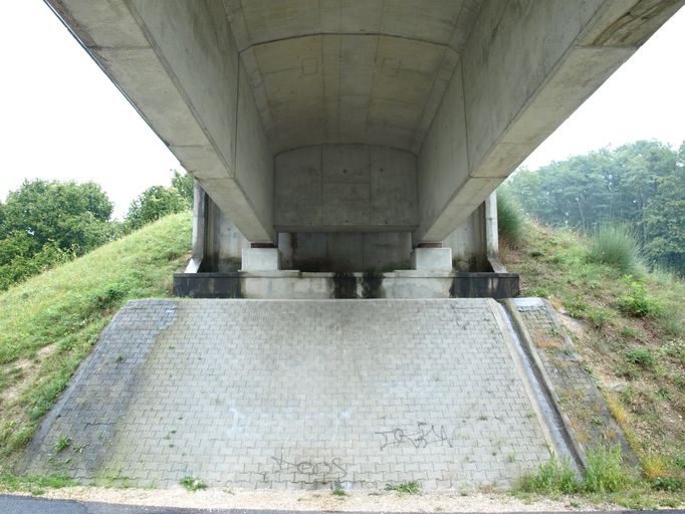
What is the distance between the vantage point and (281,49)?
7.84 metres

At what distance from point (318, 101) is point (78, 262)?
14.6m

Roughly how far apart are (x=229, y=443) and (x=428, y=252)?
7.75m

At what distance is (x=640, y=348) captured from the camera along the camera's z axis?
1051 cm

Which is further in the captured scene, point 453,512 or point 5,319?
point 5,319

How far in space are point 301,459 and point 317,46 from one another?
24.3 ft

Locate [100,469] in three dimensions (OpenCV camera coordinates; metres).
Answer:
(-4.20, 3.69, 7.58)

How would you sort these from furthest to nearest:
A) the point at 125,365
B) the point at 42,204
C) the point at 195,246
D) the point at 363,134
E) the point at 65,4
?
the point at 42,204 → the point at 195,246 → the point at 363,134 → the point at 125,365 → the point at 65,4

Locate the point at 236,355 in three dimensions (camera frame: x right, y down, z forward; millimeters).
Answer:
(-2441, 2279, 10047)

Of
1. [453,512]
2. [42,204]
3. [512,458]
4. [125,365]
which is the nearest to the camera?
[453,512]

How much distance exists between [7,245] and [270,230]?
31.4m

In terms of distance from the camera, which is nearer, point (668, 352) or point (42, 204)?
point (668, 352)

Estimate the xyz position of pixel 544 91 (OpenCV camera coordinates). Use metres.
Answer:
(2.33, -1.90, 5.02)

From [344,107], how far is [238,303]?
18.7ft

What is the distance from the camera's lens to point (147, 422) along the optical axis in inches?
332

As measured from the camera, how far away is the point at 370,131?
1142cm

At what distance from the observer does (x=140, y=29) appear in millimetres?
4148

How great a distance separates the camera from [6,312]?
14039mm

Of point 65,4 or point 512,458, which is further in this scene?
point 512,458

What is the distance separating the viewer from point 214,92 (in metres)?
6.45

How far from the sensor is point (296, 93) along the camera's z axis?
31.1 ft

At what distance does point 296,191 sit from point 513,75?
7.42 m

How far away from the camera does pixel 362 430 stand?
8.22 meters
